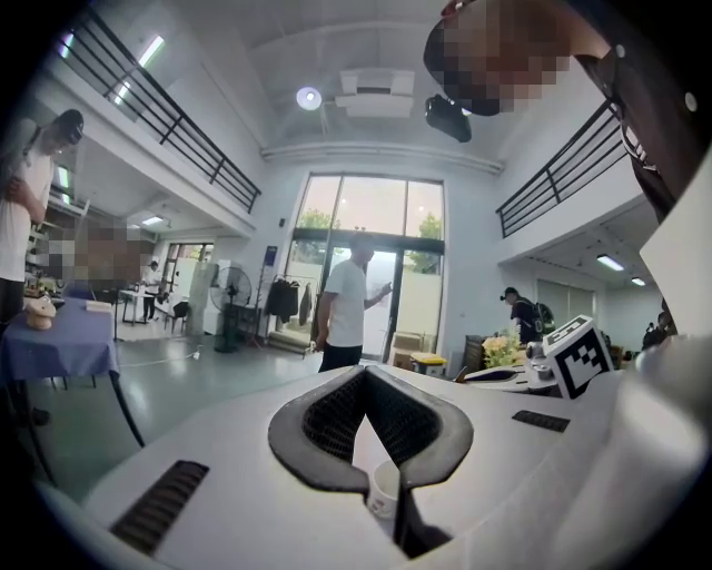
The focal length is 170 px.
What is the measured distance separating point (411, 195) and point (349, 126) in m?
2.425

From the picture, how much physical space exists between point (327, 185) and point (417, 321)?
3.841 meters

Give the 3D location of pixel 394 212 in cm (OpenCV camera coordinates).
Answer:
(78.4, -161.4, 362.1)

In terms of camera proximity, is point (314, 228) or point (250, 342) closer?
point (250, 342)

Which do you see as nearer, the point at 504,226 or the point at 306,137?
the point at 504,226

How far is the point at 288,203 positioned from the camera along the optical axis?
3.520 meters

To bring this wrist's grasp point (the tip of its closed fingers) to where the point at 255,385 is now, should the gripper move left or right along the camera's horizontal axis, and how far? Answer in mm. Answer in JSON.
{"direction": "left", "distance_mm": 1219}

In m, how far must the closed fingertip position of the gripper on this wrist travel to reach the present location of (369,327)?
3.327

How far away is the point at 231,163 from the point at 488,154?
230.70 inches

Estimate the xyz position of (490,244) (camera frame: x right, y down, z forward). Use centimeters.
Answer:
(278.3, -82.8, 303.6)

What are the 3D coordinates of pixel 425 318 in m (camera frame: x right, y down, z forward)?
(1.330, 0.730, 3.246)

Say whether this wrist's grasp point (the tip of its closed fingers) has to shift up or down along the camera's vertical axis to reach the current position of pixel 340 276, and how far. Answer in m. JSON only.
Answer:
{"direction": "up", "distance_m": 0.098}

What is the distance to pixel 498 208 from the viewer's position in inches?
116.72

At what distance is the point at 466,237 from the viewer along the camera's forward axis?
3131 millimetres

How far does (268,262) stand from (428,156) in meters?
4.241

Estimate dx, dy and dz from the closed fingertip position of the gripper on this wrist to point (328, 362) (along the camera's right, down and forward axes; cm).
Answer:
(-23.8, 53.5, 105.8)

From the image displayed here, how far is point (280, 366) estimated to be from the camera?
7.410 feet

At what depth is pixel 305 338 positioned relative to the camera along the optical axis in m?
3.263

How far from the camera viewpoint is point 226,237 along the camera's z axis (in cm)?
354.1

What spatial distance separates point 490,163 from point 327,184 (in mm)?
3958

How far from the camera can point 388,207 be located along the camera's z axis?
364.9 centimetres

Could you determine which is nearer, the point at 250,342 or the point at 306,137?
the point at 250,342

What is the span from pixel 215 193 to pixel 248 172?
4.574 feet

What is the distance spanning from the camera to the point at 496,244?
2.991 meters

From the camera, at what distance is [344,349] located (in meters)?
1.167
